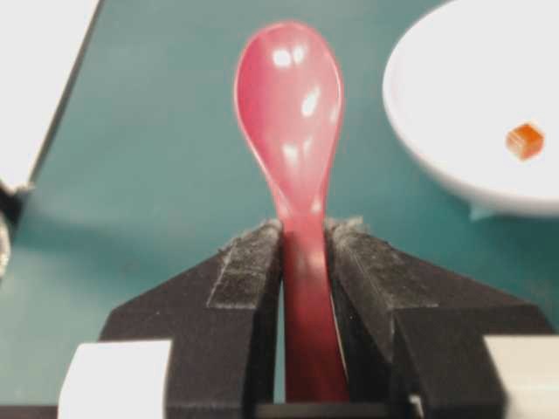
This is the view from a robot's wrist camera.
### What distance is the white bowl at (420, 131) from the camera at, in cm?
30.7 centimetres

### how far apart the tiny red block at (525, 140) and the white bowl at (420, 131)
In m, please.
0.054 metres

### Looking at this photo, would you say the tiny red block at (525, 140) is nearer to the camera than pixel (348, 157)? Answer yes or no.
yes

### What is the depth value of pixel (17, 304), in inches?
13.2 inches

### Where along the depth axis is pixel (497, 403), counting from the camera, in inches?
2.8 inches

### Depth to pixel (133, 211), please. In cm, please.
36.3 centimetres

